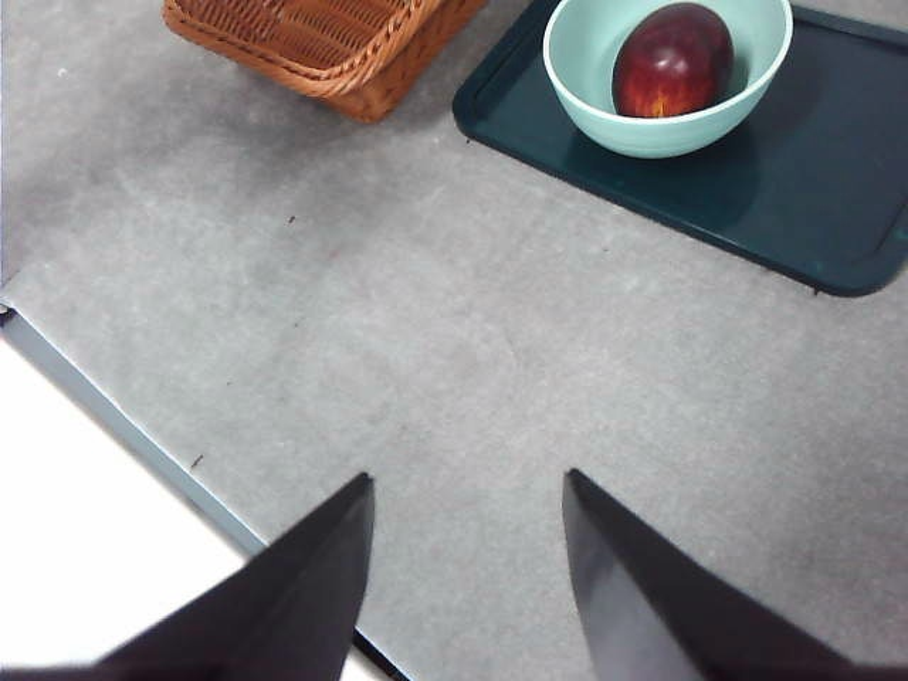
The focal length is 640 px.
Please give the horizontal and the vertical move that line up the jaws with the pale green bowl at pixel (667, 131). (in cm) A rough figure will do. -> 9 centimeters right and 5 centimeters up
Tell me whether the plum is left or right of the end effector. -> right
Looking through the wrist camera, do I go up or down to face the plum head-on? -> up
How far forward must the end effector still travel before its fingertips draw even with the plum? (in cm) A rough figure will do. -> 24 centimeters
